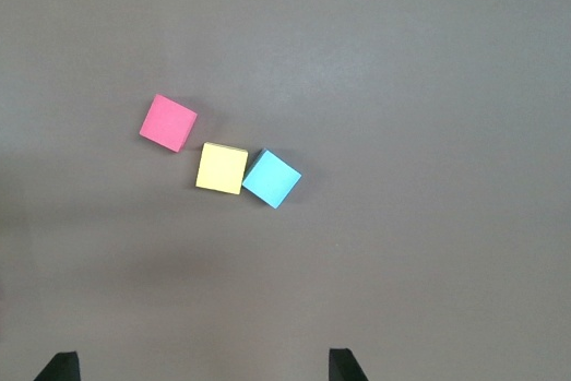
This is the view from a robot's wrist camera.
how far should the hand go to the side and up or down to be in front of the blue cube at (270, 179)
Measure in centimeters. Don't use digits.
right: seven centimetres / up: four centimetres
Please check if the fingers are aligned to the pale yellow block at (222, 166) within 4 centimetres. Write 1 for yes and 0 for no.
0
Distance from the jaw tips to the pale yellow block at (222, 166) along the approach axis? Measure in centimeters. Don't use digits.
forty-three centimetres
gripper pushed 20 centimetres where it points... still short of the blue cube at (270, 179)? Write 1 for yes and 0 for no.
1
